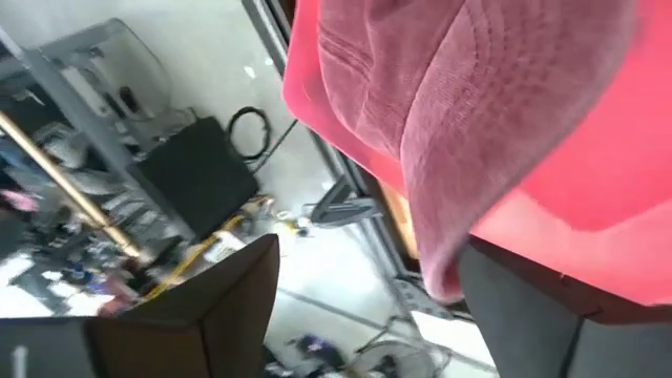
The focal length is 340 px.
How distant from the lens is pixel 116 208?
2.317 meters

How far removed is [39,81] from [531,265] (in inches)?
95.44

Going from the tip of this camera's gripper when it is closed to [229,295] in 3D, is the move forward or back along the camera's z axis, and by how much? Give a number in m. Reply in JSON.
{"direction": "back", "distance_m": 0.041}

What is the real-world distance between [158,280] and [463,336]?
2.789m

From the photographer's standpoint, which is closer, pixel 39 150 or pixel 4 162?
pixel 39 150

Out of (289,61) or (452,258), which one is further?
(289,61)

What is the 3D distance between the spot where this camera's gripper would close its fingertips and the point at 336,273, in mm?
2657

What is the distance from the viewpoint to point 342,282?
2.743 meters

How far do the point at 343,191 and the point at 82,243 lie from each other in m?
2.870

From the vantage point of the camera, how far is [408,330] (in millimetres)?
2638

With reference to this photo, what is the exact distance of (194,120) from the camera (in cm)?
220.1

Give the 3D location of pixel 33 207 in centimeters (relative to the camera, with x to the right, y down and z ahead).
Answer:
(-212.7, 10.5, 233.8)

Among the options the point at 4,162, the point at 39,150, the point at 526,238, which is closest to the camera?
the point at 526,238

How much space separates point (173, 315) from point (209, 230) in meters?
2.134

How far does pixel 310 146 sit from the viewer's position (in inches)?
72.59

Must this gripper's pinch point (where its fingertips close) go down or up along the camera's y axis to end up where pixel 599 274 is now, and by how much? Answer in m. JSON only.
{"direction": "down", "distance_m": 0.034}

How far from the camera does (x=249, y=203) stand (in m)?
2.401

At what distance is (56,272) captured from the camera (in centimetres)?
286.5

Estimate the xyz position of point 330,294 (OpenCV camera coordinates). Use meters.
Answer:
(-0.077, 0.909, 3.023)

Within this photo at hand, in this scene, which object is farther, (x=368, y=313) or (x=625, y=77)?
(x=368, y=313)

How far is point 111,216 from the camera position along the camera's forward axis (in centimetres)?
225.2

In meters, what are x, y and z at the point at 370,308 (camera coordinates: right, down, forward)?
(0.255, 0.946, 2.773)

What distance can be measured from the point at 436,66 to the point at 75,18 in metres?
3.044

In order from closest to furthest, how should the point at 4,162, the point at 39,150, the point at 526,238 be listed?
the point at 526,238 < the point at 39,150 < the point at 4,162

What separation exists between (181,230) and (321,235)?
0.924m

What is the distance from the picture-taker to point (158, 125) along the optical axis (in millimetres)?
2361

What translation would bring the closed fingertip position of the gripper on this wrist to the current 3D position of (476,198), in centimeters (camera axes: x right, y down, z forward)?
(3.5, -1.7, 0.2)
